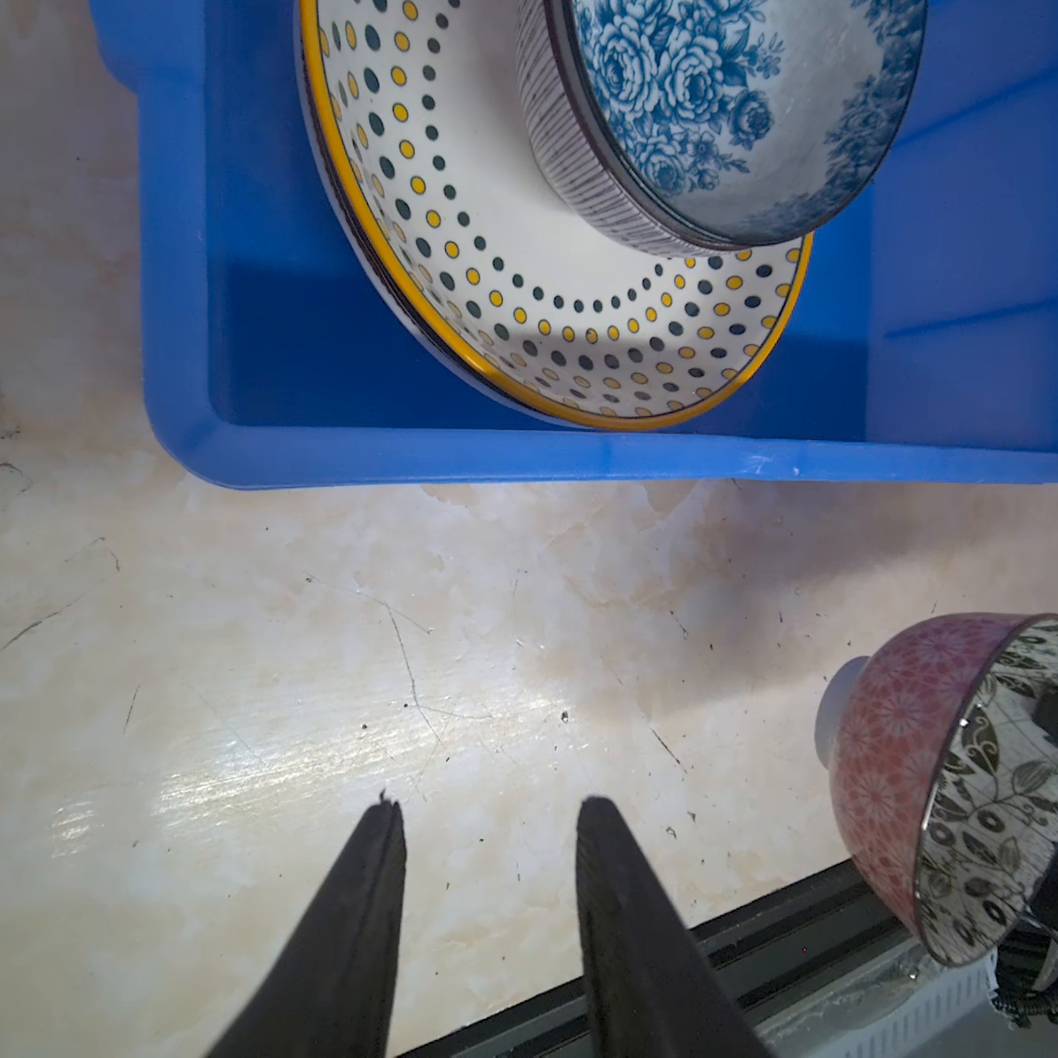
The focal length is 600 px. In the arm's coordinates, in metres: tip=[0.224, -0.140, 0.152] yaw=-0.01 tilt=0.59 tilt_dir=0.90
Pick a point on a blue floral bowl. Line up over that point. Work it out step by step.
Blue floral bowl: pixel (715, 110)
Where the gripper would land: (328, 643)
Gap right in the image ~ 0.117 m
Gap up in the image ~ 0.175 m
Image right, in the arm's axes = (cos(yaw), sin(yaw)) = (cos(-0.01), sin(-0.01)) = (1.000, -0.010)
Image up, in the arm's axes = (-sin(yaw), cos(yaw)) = (0.010, 1.000)
Move = gap right * image right + gap up * image up = 0.117 * (1.000, -0.010) + 0.175 * (0.010, 1.000) = (0.119, 0.174) m
New position = tip + move = (0.224, -0.140) + (0.119, 0.174) = (0.343, 0.034) m
Length of the move = sqrt(0.119**2 + 0.174**2) = 0.211 m
Lined up to begin with (within 0.02 m)? 0.211 >= 0.02, so no
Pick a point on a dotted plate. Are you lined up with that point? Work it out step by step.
Dotted plate: pixel (620, 339)
Where the gripper would land: (328, 643)
Gap right in the image ~ 0.105 m
Gap up in the image ~ 0.109 m
Image right, in the arm's axes = (cos(yaw), sin(yaw)) = (cos(-0.01), sin(-0.01)) = (1.000, -0.010)
Image up, in the arm's axes = (-sin(yaw), cos(yaw)) = (0.010, 1.000)
Move = gap right * image right + gap up * image up = 0.105 * (1.000, -0.010) + 0.109 * (0.010, 1.000) = (0.106, 0.108) m
New position = tip + move = (0.224, -0.140) + (0.106, 0.108) = (0.330, -0.032) m
Length of the move = sqrt(0.106**2 + 0.108**2) = 0.151 m
Lined up (within 0.02 m)? 0.151 >= 0.02, so no
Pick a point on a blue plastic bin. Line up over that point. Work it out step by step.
Blue plastic bin: pixel (928, 376)
Where the gripper would land: (328, 643)
Gap right in the image ~ 0.300 m
Gap up in the image ~ 0.111 m
Image right, in the arm's axes = (cos(yaw), sin(yaw)) = (cos(-0.01), sin(-0.01)) = (1.000, -0.010)
Image up, in the arm's axes = (-sin(yaw), cos(yaw)) = (0.010, 1.000)
Move = gap right * image right + gap up * image up = 0.300 * (1.000, -0.010) + 0.111 * (0.010, 1.000) = (0.301, 0.108) m
New position = tip + move = (0.224, -0.140) + (0.301, 0.108) = (0.525, -0.032) m
Length of the move = sqrt(0.301**2 + 0.108**2) = 0.320 m
Lined up to begin with (within 0.02 m)? 0.320 >= 0.02, so no
